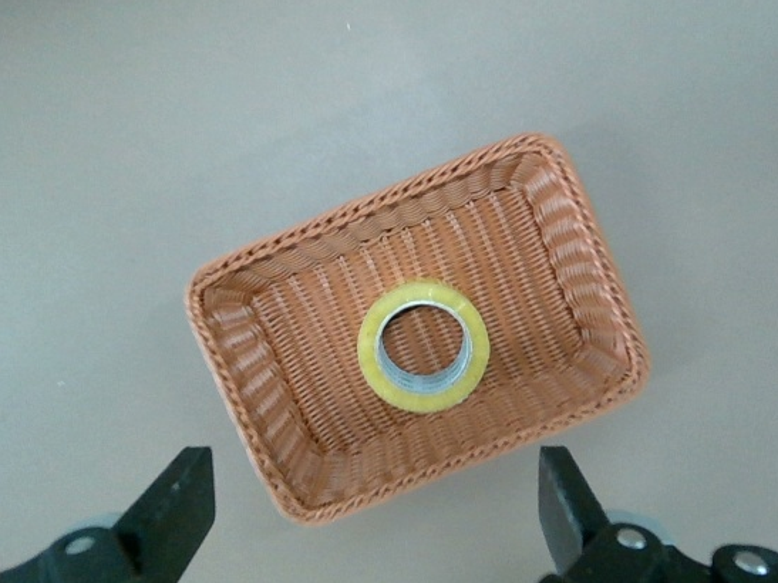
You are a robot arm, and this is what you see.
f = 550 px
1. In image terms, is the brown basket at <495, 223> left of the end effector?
no
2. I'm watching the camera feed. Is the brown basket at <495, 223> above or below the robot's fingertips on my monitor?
above
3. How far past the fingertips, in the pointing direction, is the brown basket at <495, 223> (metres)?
0.353 m
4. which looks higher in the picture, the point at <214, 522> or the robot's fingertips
the robot's fingertips
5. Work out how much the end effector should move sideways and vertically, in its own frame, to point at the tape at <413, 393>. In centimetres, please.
right 1.0 cm and down 8.5 cm
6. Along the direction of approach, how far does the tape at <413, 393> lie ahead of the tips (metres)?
0.298 m
